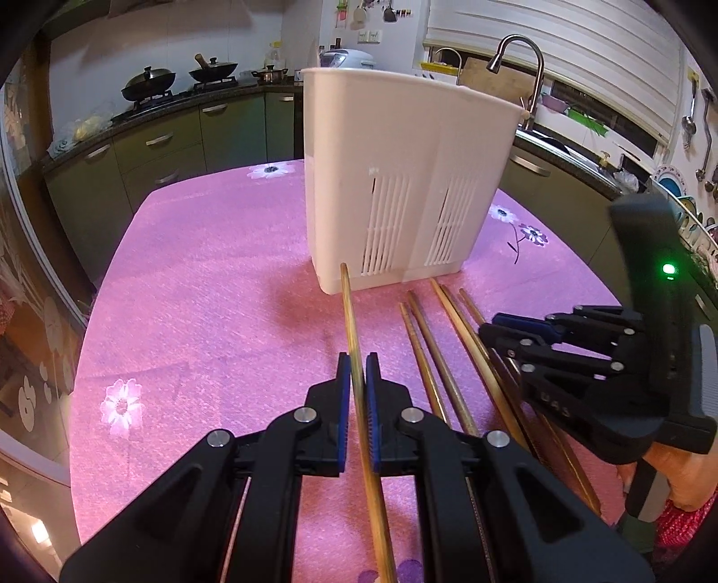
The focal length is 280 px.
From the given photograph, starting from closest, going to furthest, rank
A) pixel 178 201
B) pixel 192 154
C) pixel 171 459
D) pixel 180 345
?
pixel 171 459, pixel 180 345, pixel 178 201, pixel 192 154

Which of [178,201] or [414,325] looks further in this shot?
[178,201]

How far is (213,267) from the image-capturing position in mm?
223

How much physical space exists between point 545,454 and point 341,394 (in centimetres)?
15.3

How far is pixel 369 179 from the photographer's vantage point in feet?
0.475

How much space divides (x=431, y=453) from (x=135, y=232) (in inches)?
14.68

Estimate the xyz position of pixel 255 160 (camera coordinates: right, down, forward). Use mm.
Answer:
(-611, -805, 1449)

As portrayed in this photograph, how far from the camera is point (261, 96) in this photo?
3.907 ft

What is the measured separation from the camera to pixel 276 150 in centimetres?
140.1

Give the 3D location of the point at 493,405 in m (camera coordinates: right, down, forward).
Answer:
(0.091, 0.073, 0.156)

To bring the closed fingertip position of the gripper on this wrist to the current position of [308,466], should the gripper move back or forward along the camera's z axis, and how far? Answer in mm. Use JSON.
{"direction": "back", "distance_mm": 66}

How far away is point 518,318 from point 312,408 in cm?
16.1

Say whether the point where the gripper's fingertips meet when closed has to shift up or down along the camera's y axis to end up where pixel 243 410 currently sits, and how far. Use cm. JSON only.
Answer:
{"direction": "down", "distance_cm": 3.3}

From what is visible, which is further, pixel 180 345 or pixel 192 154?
pixel 192 154

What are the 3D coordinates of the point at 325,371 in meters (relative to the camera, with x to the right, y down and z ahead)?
(-0.020, 0.048, 0.167)

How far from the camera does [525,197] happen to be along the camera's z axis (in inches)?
27.17

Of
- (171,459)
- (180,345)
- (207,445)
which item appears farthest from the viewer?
(180,345)

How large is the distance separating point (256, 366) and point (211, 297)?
76 millimetres

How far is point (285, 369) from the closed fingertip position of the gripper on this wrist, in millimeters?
58

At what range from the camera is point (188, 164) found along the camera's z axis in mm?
1132

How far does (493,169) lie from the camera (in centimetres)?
16.1

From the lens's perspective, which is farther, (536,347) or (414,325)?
(414,325)

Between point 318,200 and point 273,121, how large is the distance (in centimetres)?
151.7

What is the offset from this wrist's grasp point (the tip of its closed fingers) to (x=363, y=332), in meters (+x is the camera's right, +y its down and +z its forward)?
(0.005, -0.009, 0.060)

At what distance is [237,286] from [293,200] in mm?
151

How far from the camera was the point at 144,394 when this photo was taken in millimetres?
134

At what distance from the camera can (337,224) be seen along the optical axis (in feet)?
0.533
